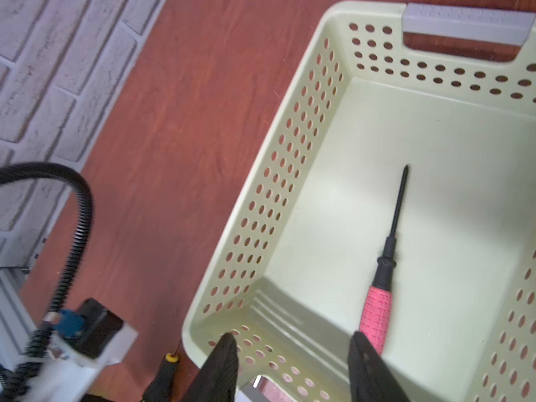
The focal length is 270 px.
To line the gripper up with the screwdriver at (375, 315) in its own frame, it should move 6.2 centimetres right and 9.0 centimetres down.
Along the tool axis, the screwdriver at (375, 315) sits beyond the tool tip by 9.3 centimetres.
